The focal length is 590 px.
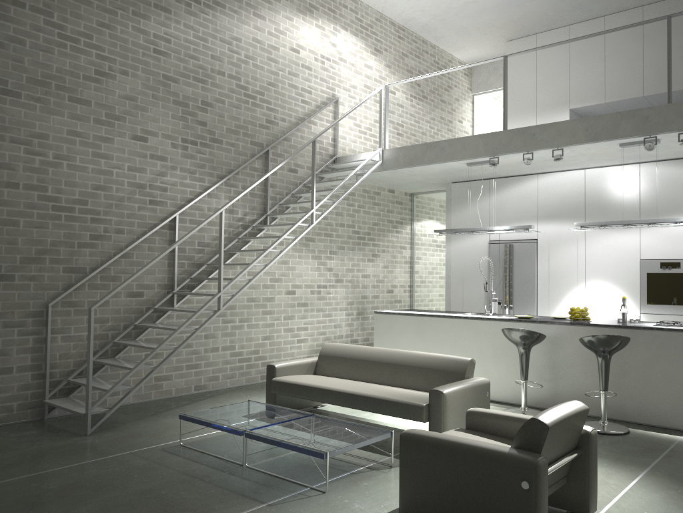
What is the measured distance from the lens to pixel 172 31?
6.99 metres

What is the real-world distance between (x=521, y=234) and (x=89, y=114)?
6018mm

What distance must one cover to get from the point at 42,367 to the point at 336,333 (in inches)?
174

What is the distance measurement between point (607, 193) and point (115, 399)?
6.70 m

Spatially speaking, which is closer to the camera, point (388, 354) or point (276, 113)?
point (388, 354)

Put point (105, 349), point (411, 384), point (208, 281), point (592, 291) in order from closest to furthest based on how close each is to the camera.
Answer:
point (411, 384)
point (105, 349)
point (208, 281)
point (592, 291)

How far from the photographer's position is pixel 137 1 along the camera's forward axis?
6.65m

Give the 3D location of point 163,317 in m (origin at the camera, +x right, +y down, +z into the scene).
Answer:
(-2.04, 0.70, 6.77)

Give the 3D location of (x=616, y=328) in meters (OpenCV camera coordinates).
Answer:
(2.83, 0.75, 6.09)

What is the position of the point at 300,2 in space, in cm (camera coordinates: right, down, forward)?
(-60, -372, 867)

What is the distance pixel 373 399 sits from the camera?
5089 mm

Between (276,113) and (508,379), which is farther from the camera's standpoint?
(276,113)

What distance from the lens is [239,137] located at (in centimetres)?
776

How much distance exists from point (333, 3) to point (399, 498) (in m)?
7.91

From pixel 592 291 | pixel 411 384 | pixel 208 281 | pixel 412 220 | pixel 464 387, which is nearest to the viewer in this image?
pixel 464 387

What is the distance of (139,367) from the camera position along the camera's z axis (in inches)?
220

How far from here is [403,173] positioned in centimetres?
883

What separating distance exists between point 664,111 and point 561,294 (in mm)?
2968

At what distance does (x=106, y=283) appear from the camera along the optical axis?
6.32 meters

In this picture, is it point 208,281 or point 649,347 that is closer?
point 649,347

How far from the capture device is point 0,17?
5.56m

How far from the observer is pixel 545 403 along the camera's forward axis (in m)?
6.53

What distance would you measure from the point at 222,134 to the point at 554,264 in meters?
4.94
